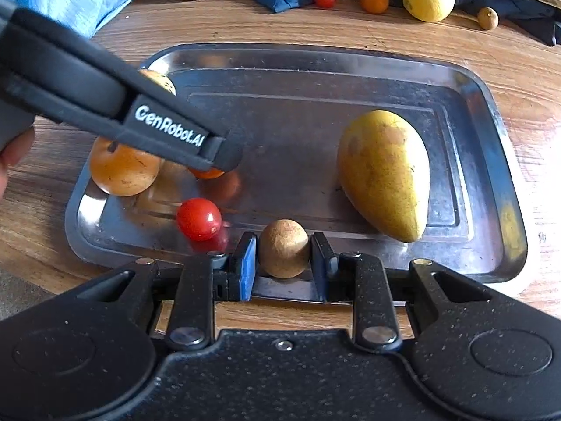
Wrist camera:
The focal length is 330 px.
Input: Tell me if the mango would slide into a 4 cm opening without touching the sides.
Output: no
